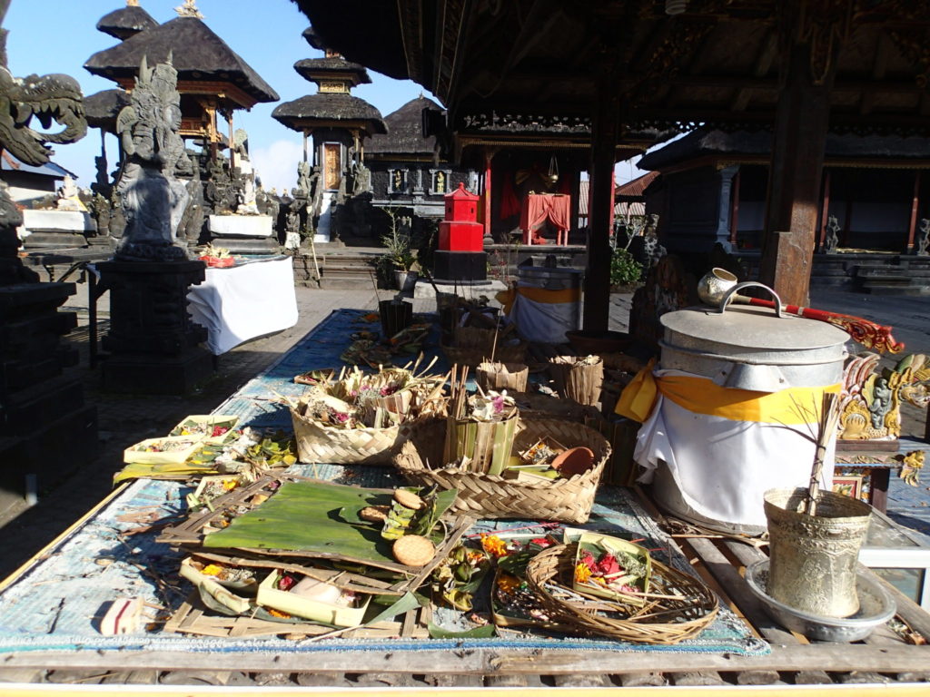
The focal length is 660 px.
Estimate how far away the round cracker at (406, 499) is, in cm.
246.3
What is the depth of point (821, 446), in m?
2.09
